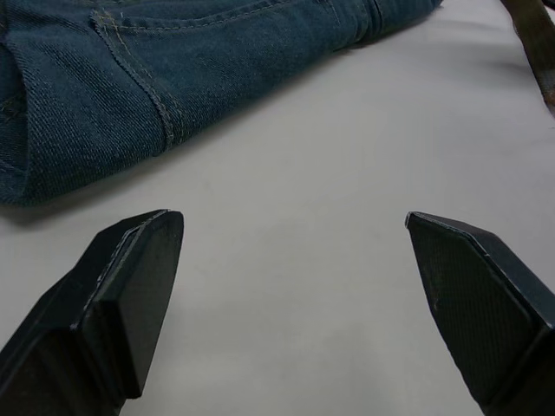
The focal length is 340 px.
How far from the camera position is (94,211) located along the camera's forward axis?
14.2cm

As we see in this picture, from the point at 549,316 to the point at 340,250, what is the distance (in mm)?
104

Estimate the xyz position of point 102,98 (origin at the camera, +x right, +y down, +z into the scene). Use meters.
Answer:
(-0.075, -0.047, 0.146)

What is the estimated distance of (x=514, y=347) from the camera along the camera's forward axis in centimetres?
6.0

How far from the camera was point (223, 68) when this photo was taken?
7.45 inches

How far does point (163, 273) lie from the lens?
82 millimetres

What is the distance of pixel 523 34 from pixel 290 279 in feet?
1.455

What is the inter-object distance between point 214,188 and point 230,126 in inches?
1.88

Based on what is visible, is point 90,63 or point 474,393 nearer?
point 474,393

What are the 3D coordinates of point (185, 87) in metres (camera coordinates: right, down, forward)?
(-0.046, -0.060, 0.172)

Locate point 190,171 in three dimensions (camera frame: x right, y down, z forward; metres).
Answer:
(-0.043, -0.018, 0.169)

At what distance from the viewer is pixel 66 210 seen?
139 millimetres

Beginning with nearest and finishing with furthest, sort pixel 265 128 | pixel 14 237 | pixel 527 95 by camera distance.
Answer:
1. pixel 14 237
2. pixel 265 128
3. pixel 527 95

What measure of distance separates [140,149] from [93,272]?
0.103m

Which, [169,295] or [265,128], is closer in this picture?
[169,295]

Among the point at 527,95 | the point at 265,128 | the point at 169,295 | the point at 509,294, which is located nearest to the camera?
the point at 509,294

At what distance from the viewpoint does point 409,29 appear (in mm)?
343

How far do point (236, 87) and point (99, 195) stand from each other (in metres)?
0.094

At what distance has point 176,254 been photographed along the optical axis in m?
0.097

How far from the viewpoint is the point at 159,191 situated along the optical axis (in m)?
0.157

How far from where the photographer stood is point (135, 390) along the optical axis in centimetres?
6.7

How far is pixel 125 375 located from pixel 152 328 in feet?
0.036

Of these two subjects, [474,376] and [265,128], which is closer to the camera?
[474,376]
